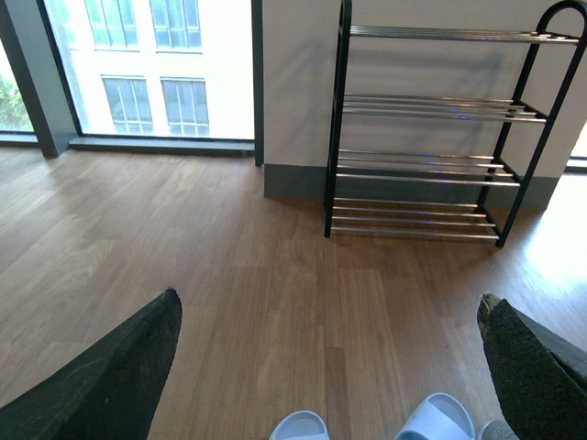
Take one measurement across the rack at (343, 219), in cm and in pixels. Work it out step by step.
Actual size ≈ 46.9 cm
Edge pixels: (333, 111), (553, 124)
Size in pixels = sqrt((553 - 333)^2 + (124 - 111)^2) = 220 px
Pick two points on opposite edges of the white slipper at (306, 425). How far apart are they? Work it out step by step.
Actual size ≈ 7.3 cm
Edge pixels: (277, 425), (325, 425)
Size in pixels = 325 - 277 = 48 px
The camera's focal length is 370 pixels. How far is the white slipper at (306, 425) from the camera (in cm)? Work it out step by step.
Distance = focal length * actual size / size in pixels = 370 * 7.3 / 48 = 56.3 cm
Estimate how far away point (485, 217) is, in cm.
108.5
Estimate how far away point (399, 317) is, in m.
0.773
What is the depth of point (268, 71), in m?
0.996
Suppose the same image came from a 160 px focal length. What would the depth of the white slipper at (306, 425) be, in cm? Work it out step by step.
Distance = focal length * actual size / size in pixels = 160 * 7.3 / 48 = 24.3 cm
